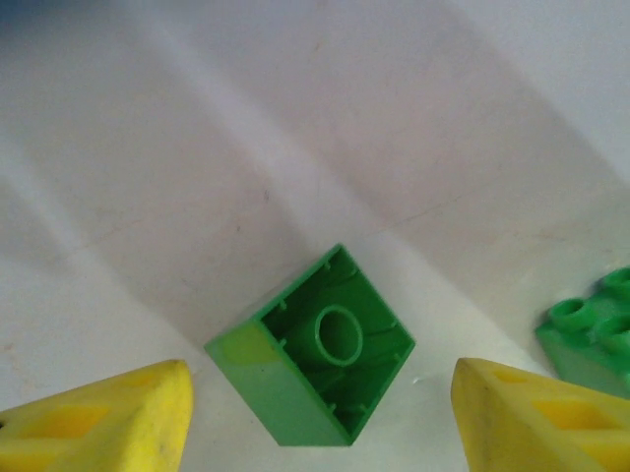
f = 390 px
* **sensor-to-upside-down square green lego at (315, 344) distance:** 8.1cm
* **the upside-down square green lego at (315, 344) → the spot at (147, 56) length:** 8.7cm
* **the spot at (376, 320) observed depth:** 9.2cm
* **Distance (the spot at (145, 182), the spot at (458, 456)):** 11.4cm
